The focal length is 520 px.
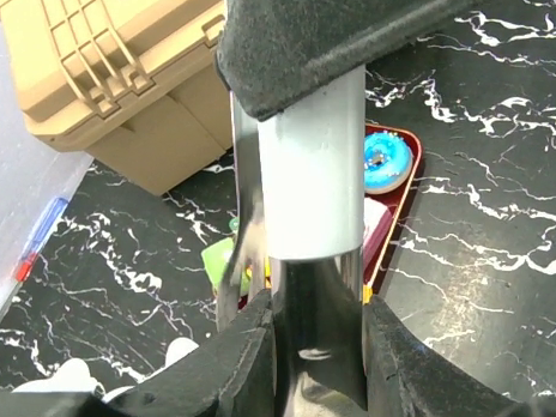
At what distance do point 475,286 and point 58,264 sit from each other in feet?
1.678

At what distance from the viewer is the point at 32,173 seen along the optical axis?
708 mm

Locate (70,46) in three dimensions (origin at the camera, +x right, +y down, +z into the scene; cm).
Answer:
(-18.1, -14.2, 48.3)

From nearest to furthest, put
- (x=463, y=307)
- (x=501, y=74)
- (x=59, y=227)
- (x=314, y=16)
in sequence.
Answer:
1. (x=314, y=16)
2. (x=463, y=307)
3. (x=501, y=74)
4. (x=59, y=227)

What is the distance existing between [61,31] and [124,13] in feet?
0.216

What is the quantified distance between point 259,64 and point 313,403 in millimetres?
81

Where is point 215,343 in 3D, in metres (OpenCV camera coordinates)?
(-0.012, 0.027, 0.103)

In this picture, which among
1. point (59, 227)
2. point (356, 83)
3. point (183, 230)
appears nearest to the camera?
point (356, 83)

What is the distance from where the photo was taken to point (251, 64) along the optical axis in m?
0.091

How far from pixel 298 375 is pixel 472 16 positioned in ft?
1.931

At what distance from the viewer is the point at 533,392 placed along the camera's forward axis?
0.412 metres

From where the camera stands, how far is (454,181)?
52.1cm

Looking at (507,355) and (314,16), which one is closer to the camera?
(314,16)

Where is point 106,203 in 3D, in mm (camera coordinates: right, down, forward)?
(-220, -6, 697)

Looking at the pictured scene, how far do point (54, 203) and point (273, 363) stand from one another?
68.3 centimetres

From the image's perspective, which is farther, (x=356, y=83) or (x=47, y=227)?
(x=47, y=227)

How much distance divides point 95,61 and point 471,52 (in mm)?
395

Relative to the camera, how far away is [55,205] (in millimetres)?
728

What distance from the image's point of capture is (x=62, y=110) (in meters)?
0.496

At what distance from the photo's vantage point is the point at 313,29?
3.42 inches

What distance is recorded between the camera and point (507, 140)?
0.517 metres

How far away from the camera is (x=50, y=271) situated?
2.243ft

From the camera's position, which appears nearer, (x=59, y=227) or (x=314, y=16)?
(x=314, y=16)
